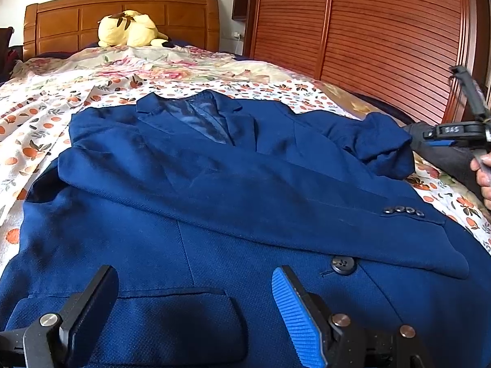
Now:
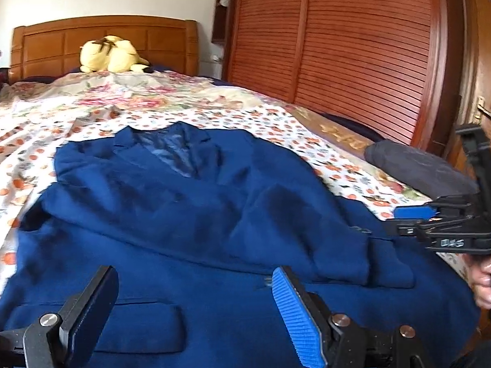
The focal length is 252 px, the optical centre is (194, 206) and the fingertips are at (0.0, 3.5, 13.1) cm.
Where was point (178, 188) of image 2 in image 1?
[214, 156]
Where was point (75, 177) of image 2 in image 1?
[95, 142]
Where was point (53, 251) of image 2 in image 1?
[65, 226]
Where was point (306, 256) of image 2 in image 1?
[355, 237]
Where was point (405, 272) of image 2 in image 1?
[461, 261]
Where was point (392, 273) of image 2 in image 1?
[449, 261]
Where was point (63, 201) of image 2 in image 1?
[81, 168]
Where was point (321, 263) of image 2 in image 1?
[370, 247]
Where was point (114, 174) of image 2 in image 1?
[141, 138]
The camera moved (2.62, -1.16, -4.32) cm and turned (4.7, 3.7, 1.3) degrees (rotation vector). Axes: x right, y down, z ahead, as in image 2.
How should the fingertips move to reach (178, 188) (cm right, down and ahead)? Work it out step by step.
In image 1: (214, 156)
Lens distortion: small
With the camera's turn undone = (214, 156) rotated by (-4.7, -3.7, -1.3) degrees = (197, 177)
Shift in x = 197 - 178 = 19 px
Pixels from centre = 197 - 194 = 3 px
Depth = (focal length × move right - pixels from centre × move ahead) / shift = (252 × 2.62 - 3 × (-4.32)) / 19 = (660.24 - (-12.96)) / 19 = 673.2 / 19 = 35.4 cm
Right of the camera ≈ -2.4 cm
Down from the camera ≈ -2.4 cm
Offset = (right, down, depth) - fingertips = (-2.4, -2.4, 35.4) - (0.0, 3.5, 13.1) = (-2.4, -5.9, 22.3) cm
Is that point where the fingertips would close? no
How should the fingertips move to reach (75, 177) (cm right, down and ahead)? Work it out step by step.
In image 1: (95, 142)
Lens distortion: too large to triangulate
Depth by eye ≈ 32.1 cm
Right of the camera ≈ -16.7 cm
Down from the camera ≈ -4.0 cm
Offset = (right, down, depth) - fingertips = (-16.7, -4.0, 32.1) - (0.0, 3.5, 13.1) = (-16.7, -7.5, 19.0) cm
Is that point where the fingertips would close? no
